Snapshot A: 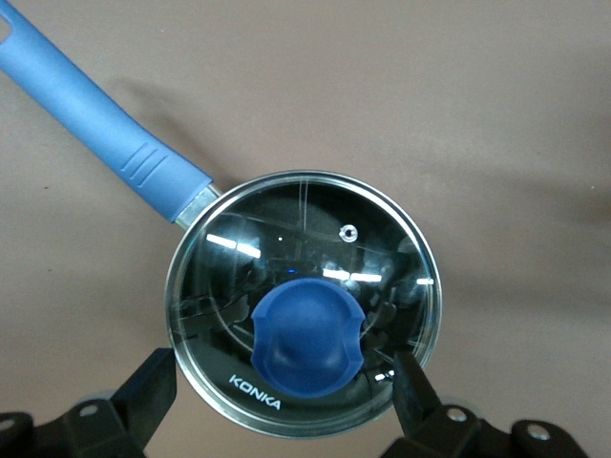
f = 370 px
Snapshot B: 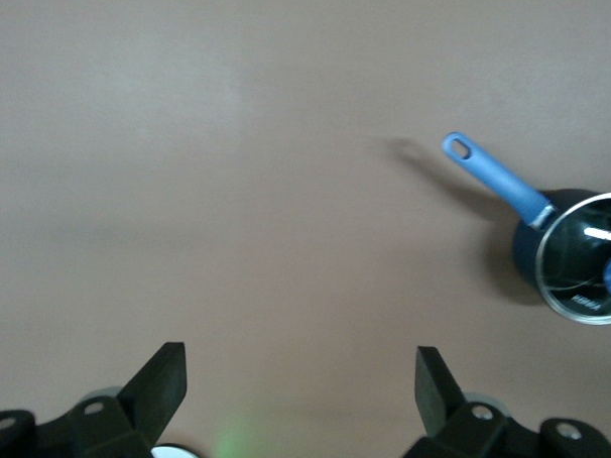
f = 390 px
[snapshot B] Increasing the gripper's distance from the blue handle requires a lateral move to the left.
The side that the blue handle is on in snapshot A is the left.
